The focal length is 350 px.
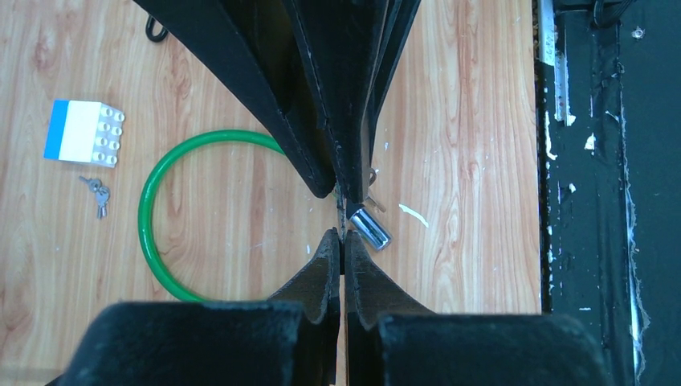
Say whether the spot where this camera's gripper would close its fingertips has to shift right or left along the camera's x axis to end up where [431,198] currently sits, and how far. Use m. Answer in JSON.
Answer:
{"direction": "right", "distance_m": 0.081}

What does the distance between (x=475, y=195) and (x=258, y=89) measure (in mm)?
278

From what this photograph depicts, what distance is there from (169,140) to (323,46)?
0.36m

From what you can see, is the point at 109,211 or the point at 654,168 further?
the point at 109,211

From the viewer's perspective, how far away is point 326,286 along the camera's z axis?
0.09 m

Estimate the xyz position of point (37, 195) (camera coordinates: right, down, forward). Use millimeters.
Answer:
(-356, -1, 395)

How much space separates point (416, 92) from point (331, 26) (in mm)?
291

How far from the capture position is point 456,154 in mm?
326

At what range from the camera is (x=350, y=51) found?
6.9 centimetres

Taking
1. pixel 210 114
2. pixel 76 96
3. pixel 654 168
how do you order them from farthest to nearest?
1. pixel 76 96
2. pixel 210 114
3. pixel 654 168

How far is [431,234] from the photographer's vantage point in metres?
0.32

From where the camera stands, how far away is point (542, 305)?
0.30 m

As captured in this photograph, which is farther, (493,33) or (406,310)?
(493,33)

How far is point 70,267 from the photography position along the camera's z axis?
379 mm

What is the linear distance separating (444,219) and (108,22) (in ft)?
1.45

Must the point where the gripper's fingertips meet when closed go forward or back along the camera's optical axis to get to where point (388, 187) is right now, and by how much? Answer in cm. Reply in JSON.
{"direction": "forward", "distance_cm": 18.4}

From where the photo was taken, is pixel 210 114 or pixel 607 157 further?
pixel 210 114

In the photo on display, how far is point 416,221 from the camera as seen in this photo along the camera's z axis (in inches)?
12.83

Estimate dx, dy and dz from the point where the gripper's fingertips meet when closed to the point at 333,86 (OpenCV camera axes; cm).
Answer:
(-0.2, -4.2, -7.2)

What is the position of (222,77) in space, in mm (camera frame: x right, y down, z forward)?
(-28, -27, 79)

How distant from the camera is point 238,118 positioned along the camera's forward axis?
365mm

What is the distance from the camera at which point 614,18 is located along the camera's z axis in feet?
1.01

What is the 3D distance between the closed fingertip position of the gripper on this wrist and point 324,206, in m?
0.19

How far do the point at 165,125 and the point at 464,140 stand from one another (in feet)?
1.03

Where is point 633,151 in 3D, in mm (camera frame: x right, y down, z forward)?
(250, -39, 300)

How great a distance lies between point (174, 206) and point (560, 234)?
37.8 cm

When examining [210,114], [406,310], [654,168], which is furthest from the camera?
[210,114]
